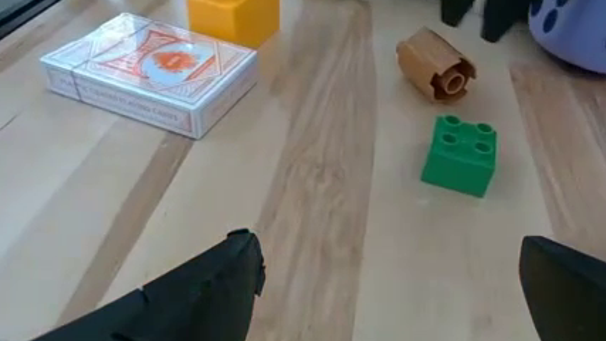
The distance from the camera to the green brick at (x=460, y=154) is 8.4 inches.
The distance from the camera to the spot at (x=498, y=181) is 9.0 inches.
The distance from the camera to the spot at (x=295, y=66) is 11.8 inches.
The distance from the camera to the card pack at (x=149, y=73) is 9.7 inches.
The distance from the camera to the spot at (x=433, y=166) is 8.6 inches.
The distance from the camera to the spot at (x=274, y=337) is 6.4 inches.
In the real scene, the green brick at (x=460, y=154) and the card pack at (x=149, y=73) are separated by 6.4 inches, point to point.
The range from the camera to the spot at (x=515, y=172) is 9.2 inches.
